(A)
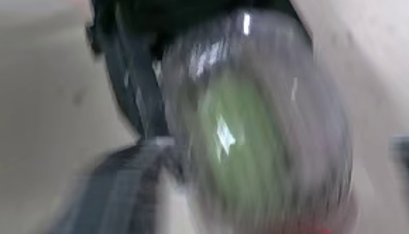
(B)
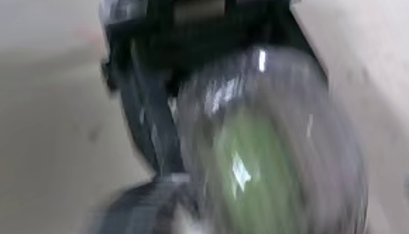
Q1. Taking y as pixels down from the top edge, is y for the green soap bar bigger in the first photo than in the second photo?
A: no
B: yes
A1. A

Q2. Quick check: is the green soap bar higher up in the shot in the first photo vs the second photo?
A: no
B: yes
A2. B

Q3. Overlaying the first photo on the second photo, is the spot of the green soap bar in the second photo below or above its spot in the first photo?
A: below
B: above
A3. A

